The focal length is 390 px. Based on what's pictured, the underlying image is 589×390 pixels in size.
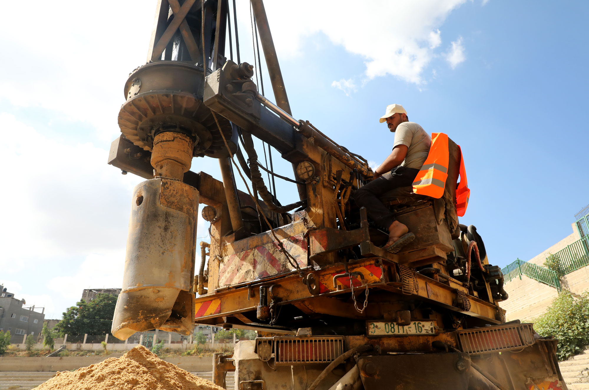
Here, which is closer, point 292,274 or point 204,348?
point 292,274

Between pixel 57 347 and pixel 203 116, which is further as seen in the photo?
pixel 57 347

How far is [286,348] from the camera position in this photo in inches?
146

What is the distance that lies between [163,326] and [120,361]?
0.40 m

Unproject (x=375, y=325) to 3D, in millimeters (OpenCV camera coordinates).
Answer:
(805, 1290, 3814)

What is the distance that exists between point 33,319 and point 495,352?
64.5 m

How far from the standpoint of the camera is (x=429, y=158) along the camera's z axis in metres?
3.98

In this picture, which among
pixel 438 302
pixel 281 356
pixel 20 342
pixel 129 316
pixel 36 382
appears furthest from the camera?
pixel 20 342

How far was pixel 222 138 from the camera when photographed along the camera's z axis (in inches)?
184

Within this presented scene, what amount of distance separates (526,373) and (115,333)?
4.54 m

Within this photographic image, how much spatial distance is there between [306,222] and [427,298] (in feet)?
5.04

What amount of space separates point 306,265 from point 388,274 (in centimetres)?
82

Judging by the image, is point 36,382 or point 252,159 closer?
point 252,159

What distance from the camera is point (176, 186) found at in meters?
3.48

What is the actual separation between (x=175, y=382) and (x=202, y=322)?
6.02 feet

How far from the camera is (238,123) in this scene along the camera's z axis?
4062mm

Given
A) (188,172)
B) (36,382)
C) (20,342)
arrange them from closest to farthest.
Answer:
(188,172)
(36,382)
(20,342)

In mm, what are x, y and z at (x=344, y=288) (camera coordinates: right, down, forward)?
(475, 880, 3646)

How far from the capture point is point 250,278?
14.3 feet

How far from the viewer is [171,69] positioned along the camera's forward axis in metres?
4.19

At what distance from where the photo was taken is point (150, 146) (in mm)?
4332

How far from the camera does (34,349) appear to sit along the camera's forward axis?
1307 inches

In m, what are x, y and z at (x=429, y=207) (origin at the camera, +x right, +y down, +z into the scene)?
(1.37, 0.13, 3.91)
